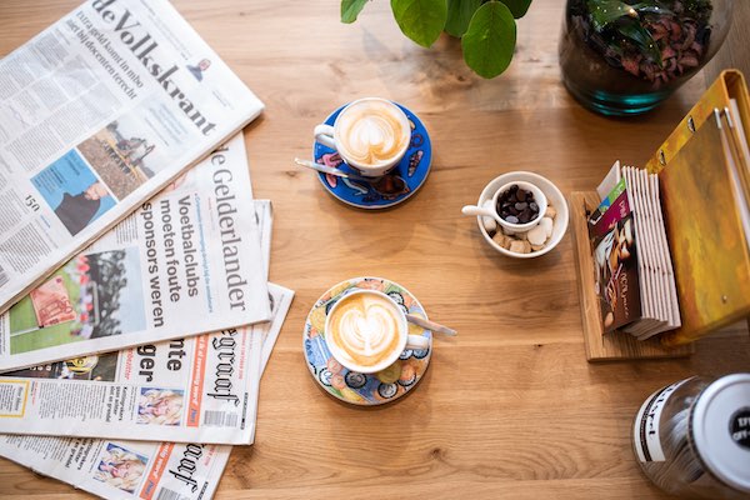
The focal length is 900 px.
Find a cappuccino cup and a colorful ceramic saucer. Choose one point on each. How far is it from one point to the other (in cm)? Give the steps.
Cappuccino cup: pixel (369, 331), depth ≈ 97.1 cm
Colorful ceramic saucer: pixel (355, 380), depth ≈ 100.2 cm
Gap across the image ≈ 5.9 cm
Depth gap = 100.2 - 97.1 = 3.1 cm
Distance = √(gap across the image² + depth gap²) = √(5.9² + 3.1²) = 6.7 cm
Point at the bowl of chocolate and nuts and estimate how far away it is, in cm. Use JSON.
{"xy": [521, 214], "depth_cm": 101.8}
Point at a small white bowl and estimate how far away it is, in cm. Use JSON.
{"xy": [551, 201], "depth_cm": 103.1}
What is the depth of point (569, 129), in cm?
110.1
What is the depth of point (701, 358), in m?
1.021
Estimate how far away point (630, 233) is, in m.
0.938
